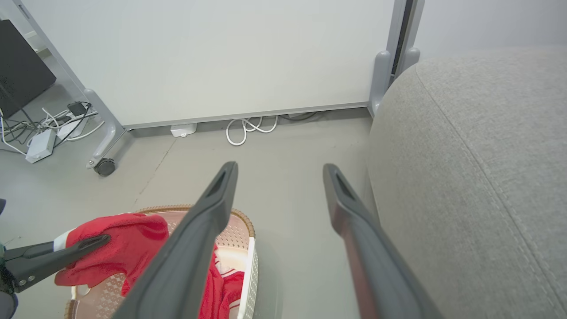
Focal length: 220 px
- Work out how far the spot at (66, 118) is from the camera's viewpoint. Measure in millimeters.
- 1063 millimeters.
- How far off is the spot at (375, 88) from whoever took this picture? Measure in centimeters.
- 67.8 centimeters.
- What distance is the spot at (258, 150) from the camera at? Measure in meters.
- 0.741 meters.
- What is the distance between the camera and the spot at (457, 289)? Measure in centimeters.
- 17.6 centimeters.
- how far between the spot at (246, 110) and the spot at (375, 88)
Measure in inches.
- 16.9 inches.
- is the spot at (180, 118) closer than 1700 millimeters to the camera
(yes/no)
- Yes.
